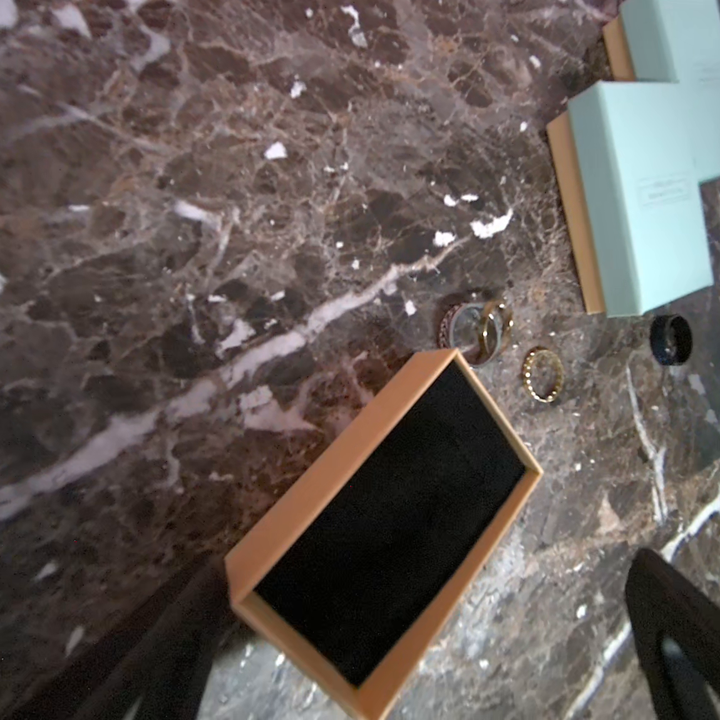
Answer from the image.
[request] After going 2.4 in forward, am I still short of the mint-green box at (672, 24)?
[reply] yep
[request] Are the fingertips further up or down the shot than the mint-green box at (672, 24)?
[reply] down
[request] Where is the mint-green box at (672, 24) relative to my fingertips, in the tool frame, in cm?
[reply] right 10.5 cm, up 11.6 cm, forward 15.0 cm
